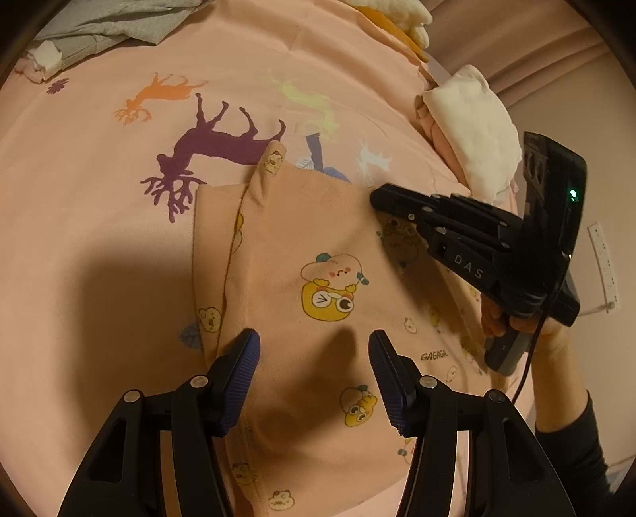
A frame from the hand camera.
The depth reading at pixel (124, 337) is 0.087 meters.
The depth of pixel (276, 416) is 0.104 meters.
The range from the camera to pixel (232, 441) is 0.087 meters.
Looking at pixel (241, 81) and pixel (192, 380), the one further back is pixel (241, 81).
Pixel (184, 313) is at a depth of 0.109 meters.
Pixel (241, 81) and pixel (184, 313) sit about 0.217 meters from each other.
